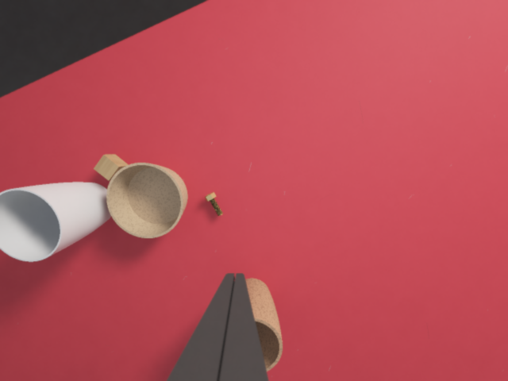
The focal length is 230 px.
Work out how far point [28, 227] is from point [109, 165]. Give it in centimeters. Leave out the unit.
8.1

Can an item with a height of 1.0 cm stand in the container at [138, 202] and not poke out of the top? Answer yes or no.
Yes.

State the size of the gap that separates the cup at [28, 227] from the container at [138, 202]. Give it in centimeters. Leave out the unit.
0.9

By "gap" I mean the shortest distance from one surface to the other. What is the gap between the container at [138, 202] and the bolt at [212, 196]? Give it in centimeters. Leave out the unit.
1.7

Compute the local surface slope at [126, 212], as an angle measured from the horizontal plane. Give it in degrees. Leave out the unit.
80

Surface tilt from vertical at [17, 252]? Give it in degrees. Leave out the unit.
1

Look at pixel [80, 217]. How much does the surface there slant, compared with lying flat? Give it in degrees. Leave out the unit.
88

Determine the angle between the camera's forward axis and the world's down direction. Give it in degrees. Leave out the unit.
10

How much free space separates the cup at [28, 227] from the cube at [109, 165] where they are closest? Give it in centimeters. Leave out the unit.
1.5

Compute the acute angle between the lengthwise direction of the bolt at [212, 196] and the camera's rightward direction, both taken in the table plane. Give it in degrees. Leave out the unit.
62

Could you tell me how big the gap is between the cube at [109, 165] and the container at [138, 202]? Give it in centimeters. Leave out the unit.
0.8

